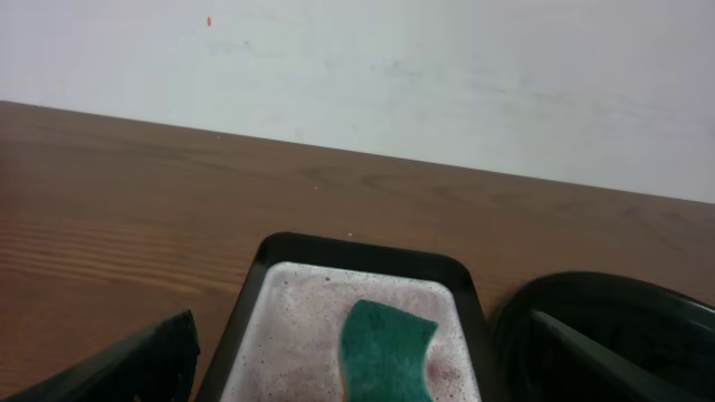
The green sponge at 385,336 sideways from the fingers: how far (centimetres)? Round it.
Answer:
right 2 cm
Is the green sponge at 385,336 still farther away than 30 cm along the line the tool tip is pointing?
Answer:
no
